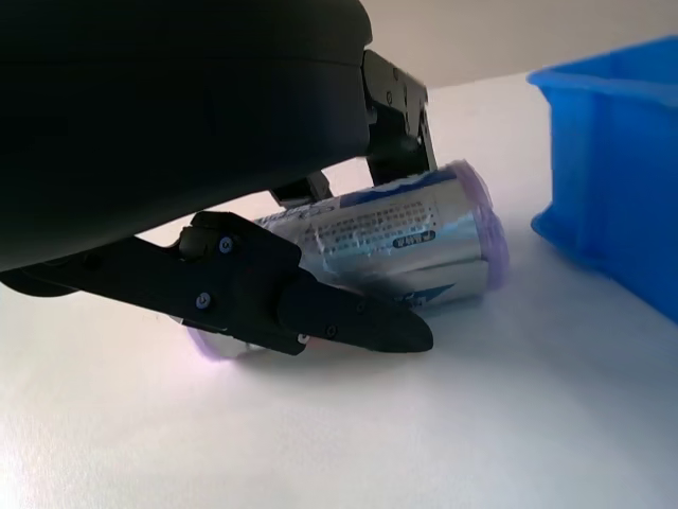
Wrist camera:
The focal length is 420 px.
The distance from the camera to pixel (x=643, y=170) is 13 centimetres.
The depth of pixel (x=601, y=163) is 14 centimetres.
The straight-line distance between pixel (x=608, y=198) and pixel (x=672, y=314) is 4 centimetres.
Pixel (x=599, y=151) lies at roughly 14 centimetres from the camera.
